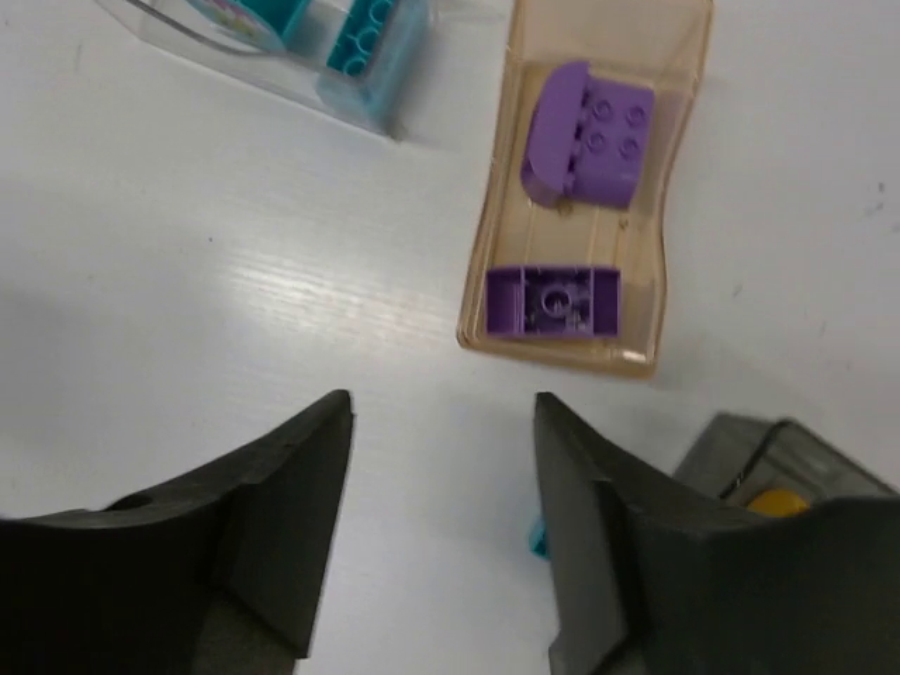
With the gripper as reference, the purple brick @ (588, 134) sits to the right.
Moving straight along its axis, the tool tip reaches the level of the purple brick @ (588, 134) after 15.8 cm.
